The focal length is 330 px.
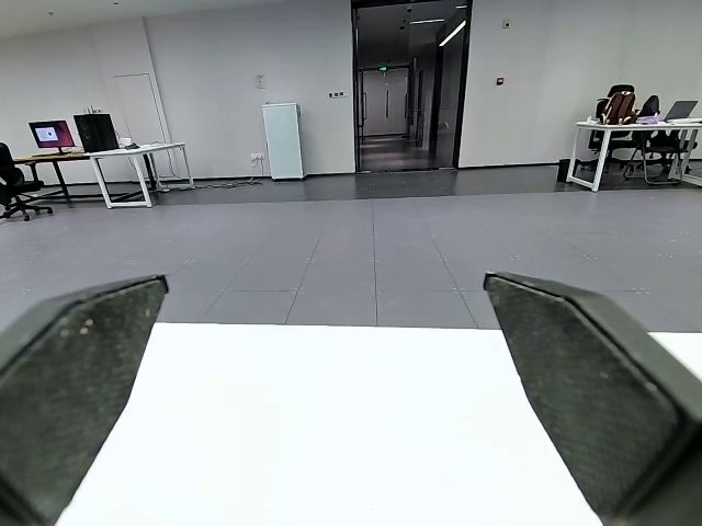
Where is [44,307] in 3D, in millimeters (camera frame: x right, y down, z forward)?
(-59, 7, 64)

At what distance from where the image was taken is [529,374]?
79mm

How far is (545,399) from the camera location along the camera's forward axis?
0.074 m

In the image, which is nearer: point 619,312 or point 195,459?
point 619,312

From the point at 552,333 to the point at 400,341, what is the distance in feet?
1.267

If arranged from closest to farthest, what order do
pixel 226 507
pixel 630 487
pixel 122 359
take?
pixel 630 487 < pixel 122 359 < pixel 226 507

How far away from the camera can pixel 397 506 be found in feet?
0.845

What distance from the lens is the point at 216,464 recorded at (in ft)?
0.982

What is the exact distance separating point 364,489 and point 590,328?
0.270m

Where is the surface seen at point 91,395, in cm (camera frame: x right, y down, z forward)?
(-5.3, 2.5, 7.0)

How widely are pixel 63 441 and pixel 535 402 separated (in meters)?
0.099

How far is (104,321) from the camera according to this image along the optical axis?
0.073 metres

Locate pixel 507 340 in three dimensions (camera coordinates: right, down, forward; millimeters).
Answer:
(43, 18, 89)

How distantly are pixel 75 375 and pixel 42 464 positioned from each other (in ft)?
0.051

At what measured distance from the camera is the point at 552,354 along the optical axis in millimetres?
70

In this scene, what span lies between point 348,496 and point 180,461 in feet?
0.512

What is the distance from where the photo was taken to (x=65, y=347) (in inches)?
2.46

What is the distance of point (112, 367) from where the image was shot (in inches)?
2.97

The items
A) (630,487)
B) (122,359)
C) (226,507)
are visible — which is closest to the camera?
(630,487)

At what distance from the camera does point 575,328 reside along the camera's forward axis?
0.209 feet

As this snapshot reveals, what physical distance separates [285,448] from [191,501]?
0.082 meters

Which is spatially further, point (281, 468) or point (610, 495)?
point (281, 468)

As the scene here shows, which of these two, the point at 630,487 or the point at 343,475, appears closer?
the point at 630,487
